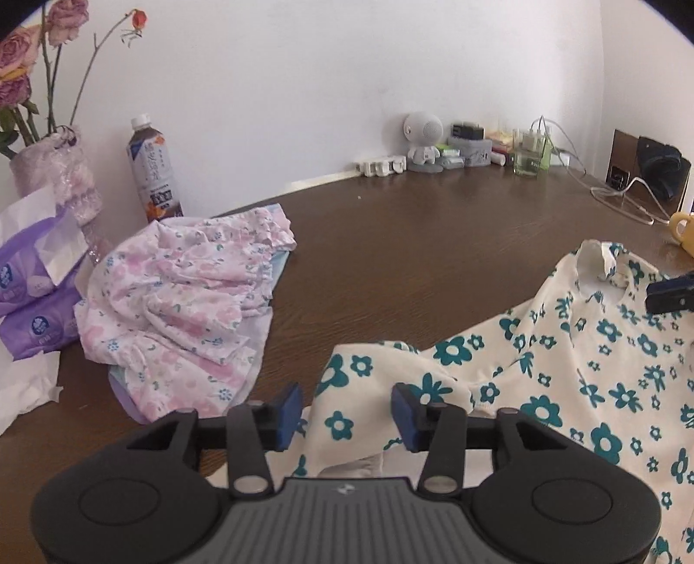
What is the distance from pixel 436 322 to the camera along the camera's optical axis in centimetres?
27.3

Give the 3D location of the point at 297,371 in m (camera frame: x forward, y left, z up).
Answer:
(0.242, 0.037, -0.043)

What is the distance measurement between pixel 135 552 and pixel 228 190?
575 mm

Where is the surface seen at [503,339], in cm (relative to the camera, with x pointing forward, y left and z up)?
(23.9, -12.6, -2.0)

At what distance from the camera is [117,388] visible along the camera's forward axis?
22.2 cm

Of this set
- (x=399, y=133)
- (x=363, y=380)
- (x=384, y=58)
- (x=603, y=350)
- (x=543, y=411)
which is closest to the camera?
(x=363, y=380)

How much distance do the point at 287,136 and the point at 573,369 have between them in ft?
1.829

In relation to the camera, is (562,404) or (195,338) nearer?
(562,404)

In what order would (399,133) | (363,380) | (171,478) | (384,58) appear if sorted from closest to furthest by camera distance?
1. (171,478)
2. (363,380)
3. (384,58)
4. (399,133)

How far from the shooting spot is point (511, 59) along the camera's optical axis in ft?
2.023

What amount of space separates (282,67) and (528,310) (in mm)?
534

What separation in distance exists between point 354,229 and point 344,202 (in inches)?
4.22

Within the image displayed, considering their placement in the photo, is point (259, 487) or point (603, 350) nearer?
point (259, 487)

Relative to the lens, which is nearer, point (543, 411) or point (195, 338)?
point (543, 411)

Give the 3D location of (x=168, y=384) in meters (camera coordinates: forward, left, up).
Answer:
(0.211, 0.133, -0.052)

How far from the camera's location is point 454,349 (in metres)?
0.235

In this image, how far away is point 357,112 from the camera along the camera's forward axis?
55.0cm

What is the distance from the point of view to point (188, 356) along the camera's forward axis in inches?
9.30

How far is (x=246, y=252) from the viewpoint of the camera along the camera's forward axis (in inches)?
12.71

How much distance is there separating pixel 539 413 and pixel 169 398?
263 millimetres

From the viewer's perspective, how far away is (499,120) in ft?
2.380

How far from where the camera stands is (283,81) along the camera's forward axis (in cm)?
44.7

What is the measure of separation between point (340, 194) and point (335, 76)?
243mm
